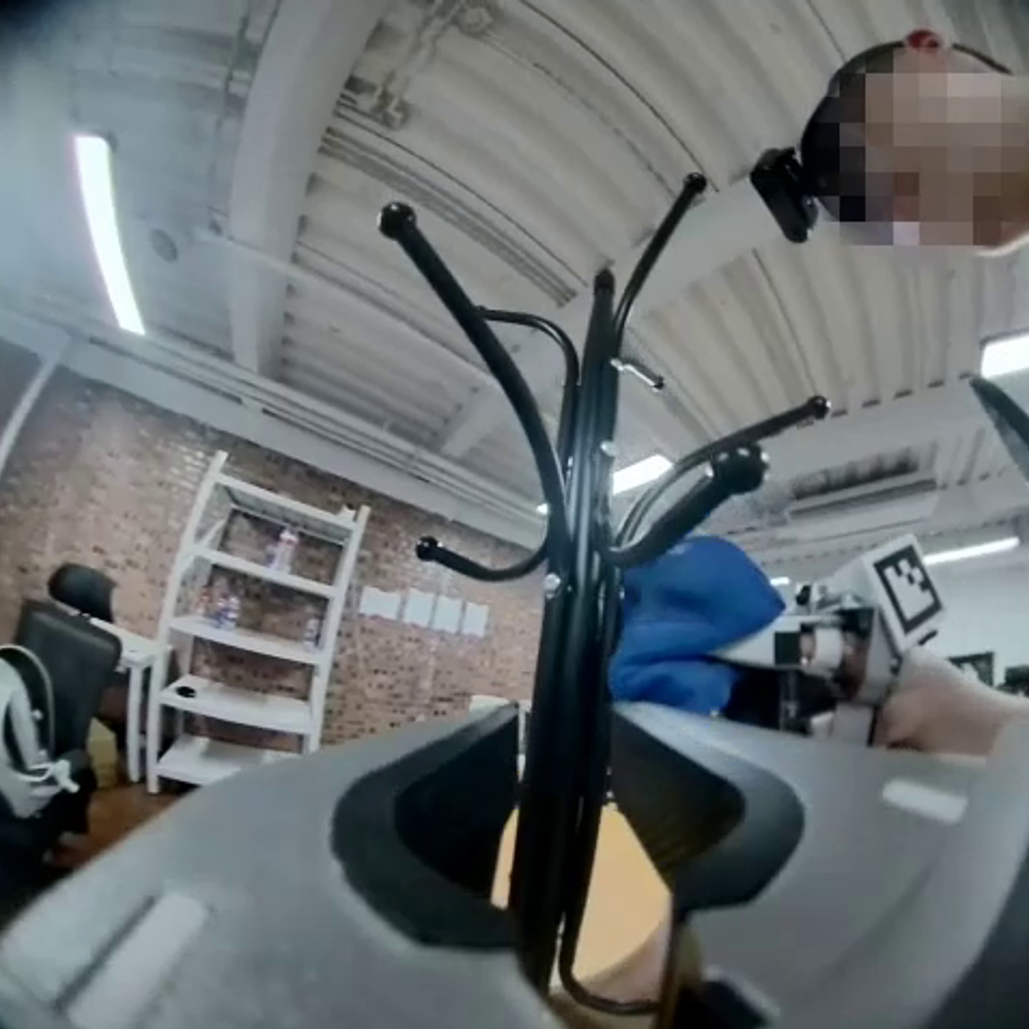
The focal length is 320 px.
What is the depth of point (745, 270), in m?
1.055
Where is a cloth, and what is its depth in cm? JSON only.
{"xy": [698, 599], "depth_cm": 17.3}
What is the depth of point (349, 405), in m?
2.317
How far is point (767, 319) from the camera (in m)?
1.253
